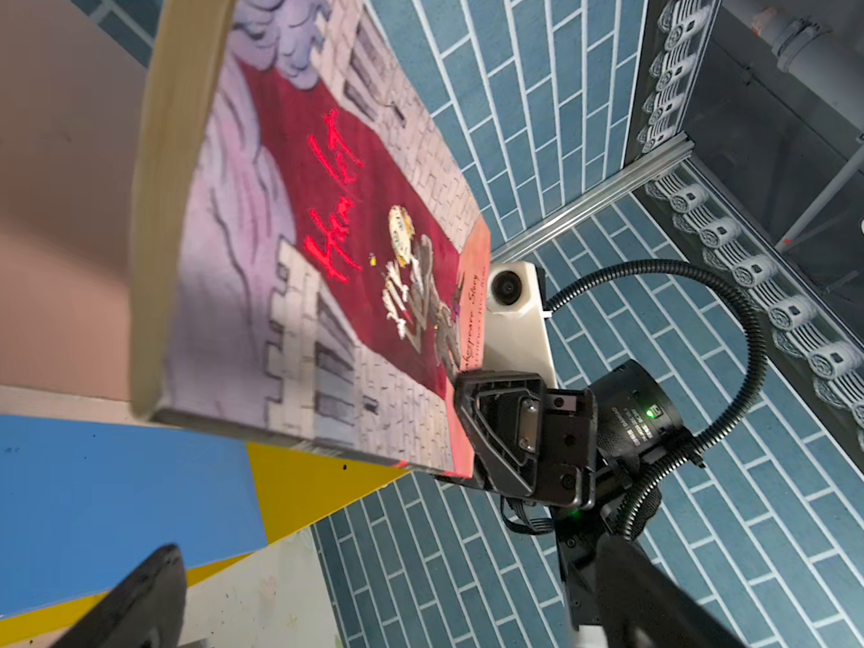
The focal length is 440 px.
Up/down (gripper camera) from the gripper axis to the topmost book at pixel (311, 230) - up
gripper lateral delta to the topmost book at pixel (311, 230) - left: 19 millimetres
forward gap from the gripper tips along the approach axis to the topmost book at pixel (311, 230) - 38 millimetres
